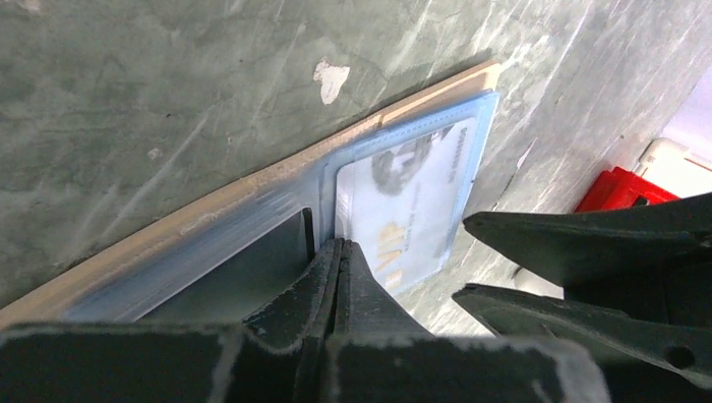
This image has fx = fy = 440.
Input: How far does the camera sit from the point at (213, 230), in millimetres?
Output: about 105 millimetres
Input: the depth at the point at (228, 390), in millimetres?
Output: about 33 millimetres
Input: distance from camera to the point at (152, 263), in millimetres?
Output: about 97 millimetres
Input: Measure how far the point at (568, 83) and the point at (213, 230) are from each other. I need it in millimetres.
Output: about 213 millimetres
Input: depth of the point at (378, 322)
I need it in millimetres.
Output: about 80 millimetres
